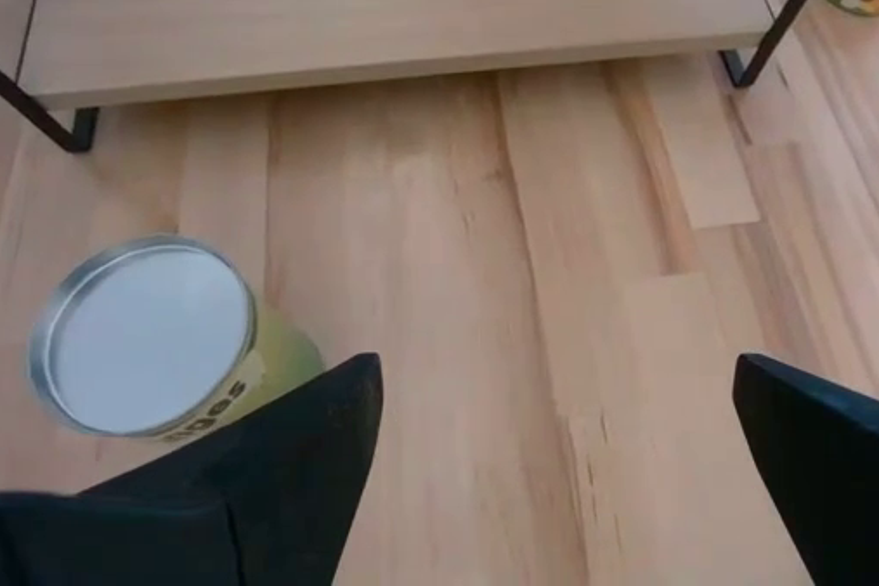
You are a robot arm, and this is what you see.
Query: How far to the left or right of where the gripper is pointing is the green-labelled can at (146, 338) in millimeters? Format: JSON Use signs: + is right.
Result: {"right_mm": -127}
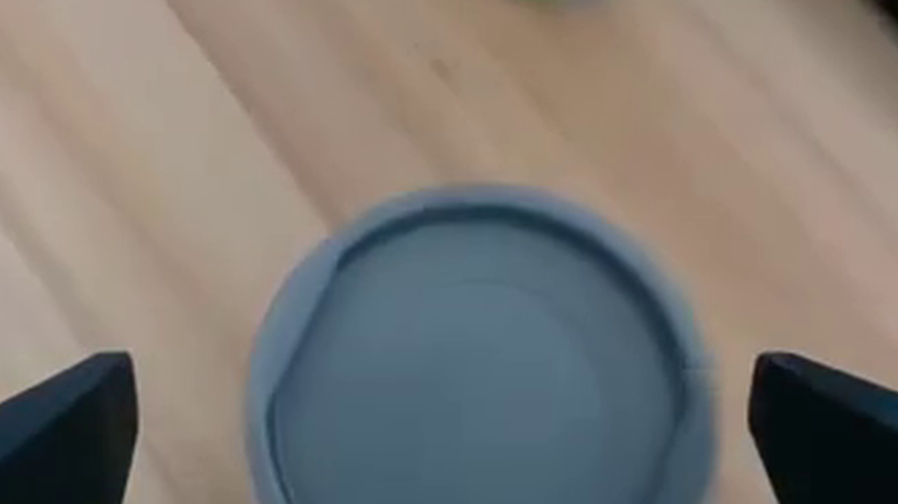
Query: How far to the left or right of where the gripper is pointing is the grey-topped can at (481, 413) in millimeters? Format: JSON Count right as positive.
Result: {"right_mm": 6}
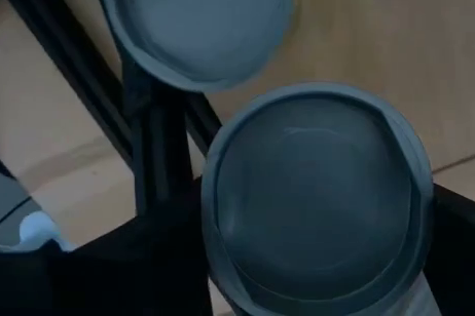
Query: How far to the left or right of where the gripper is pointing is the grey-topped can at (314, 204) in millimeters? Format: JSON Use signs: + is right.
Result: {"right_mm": -2}
